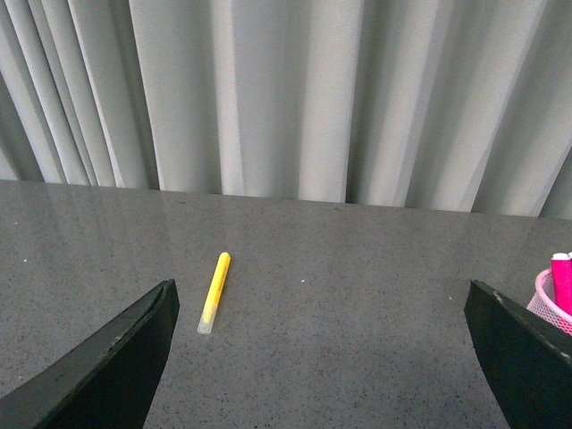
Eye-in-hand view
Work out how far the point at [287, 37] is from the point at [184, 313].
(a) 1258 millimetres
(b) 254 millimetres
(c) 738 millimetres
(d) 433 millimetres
d
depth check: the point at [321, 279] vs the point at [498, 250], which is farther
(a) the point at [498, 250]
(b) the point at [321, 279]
a
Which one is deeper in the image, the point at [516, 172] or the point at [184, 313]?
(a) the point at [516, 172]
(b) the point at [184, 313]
a
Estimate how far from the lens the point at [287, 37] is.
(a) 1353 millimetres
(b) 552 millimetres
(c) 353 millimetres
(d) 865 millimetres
b
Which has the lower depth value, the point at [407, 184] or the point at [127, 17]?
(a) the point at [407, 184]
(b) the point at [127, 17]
b
